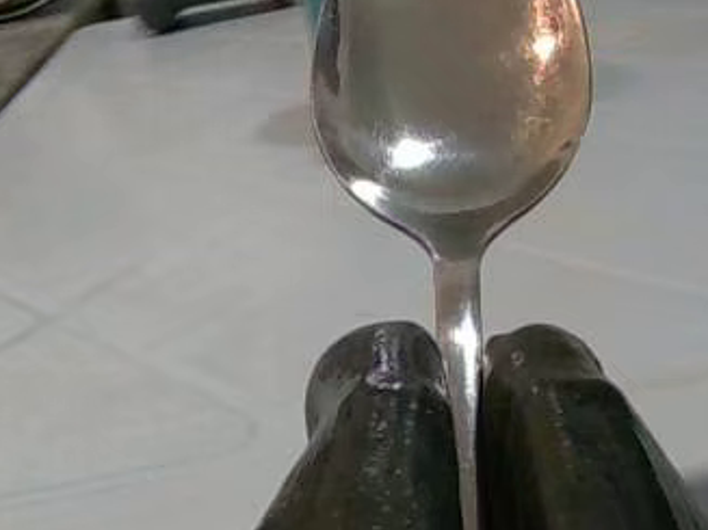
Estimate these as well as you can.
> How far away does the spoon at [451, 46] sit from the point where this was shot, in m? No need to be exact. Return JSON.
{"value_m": 0.12}
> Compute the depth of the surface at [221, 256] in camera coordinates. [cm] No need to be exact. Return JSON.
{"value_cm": 31}
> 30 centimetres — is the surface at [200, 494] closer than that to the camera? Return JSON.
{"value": true}
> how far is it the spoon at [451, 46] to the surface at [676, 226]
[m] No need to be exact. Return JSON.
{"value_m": 0.19}
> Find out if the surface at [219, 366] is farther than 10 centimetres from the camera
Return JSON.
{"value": true}
